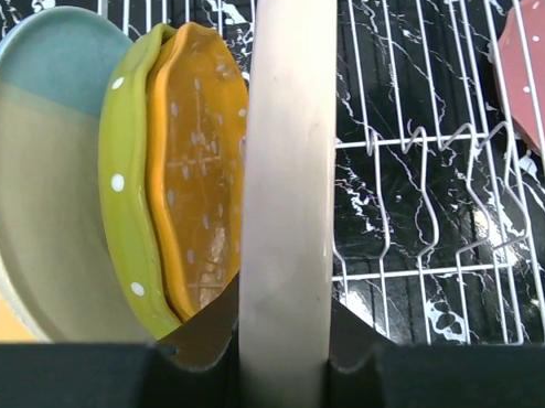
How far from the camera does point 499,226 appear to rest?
0.36 meters

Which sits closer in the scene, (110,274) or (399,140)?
(110,274)

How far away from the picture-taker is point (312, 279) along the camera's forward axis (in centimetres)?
6.9

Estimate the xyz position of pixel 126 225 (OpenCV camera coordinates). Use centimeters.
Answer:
(-6.1, 0.9, 18.3)

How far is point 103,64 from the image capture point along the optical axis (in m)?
0.25

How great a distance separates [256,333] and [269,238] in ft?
0.05

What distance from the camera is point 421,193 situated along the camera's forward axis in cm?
36.9

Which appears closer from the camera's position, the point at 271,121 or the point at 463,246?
the point at 271,121

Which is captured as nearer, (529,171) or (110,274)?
(110,274)

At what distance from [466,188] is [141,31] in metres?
0.33

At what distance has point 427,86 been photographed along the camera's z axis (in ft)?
1.29

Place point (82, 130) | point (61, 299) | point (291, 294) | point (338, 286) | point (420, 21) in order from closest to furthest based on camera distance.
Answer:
point (291, 294) → point (61, 299) → point (82, 130) → point (338, 286) → point (420, 21)

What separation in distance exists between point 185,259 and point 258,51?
138 mm

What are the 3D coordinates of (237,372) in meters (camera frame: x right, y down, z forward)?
(-0.006, 0.029, 0.073)

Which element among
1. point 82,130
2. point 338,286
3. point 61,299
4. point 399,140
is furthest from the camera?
point 399,140

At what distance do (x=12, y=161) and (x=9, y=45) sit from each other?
0.05 meters

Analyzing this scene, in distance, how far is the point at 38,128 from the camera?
0.647 ft

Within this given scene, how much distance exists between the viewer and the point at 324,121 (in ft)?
0.24

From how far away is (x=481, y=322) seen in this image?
0.35 metres

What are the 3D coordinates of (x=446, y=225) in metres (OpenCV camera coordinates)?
(0.150, 0.019, 0.365)

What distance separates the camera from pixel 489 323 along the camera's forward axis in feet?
1.13

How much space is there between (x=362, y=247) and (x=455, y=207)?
89 millimetres

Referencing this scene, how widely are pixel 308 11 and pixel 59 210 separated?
0.17 m
